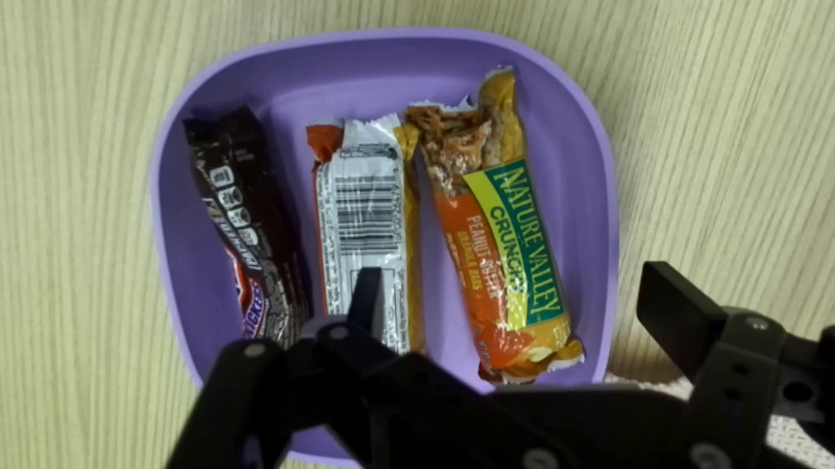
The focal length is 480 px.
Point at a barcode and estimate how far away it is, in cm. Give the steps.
Position in the image: (368, 214)
Opposite edges: (365, 176), (370, 253)
Span in the image = sqrt((370 - 365)^2 + (253 - 176)^2) = 77 px
Physical span ≈ 3.0 cm
Distance = focal length * physical span / span in the image = 480 * 3.0 / 77 = 18.7 cm
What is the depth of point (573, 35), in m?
0.19
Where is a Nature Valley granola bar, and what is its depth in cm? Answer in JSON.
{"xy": [509, 254], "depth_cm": 18.6}
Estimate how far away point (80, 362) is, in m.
0.26
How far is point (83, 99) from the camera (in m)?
0.22
